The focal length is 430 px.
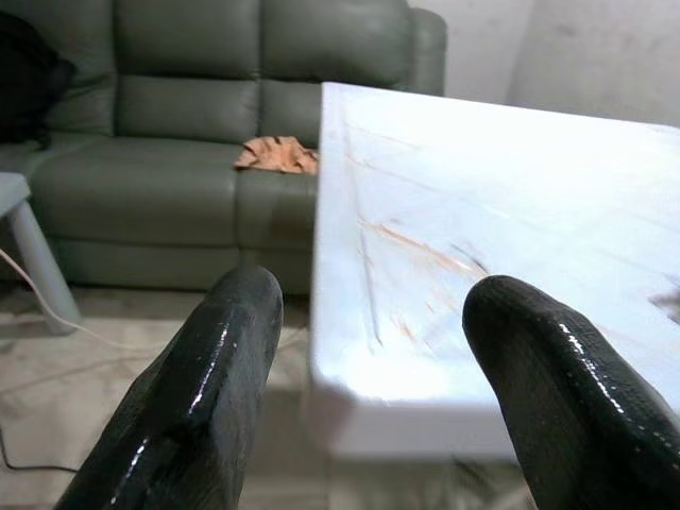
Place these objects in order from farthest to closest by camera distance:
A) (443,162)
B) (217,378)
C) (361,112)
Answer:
(361,112)
(443,162)
(217,378)

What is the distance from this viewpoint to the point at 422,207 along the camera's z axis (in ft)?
1.310

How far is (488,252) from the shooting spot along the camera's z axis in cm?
33.8

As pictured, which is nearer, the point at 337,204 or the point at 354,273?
the point at 354,273

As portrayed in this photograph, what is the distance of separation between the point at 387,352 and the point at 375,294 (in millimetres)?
51

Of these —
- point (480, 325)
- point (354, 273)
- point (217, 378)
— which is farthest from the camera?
point (354, 273)

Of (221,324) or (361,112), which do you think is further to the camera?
(361,112)

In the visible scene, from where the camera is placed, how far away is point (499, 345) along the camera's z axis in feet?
0.289

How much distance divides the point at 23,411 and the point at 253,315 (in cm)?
116.2

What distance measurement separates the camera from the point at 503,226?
0.383 m

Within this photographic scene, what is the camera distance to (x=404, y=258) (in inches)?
12.43

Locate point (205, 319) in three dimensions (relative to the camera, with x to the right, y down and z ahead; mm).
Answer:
(-23, 11, 74)

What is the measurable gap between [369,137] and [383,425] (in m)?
0.450

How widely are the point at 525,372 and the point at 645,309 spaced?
10.88 inches

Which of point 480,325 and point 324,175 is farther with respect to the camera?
point 324,175

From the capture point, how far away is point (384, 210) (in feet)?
1.263

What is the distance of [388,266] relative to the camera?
0.305 m

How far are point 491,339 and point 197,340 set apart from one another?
6.0 centimetres

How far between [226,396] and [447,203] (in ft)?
1.241

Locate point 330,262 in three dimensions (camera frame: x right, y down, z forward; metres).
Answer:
(-0.007, 0.007, 0.301)

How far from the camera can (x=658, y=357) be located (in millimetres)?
250

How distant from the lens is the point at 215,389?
0.060 metres

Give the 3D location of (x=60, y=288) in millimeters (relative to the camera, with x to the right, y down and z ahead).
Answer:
(-728, 92, 1120)
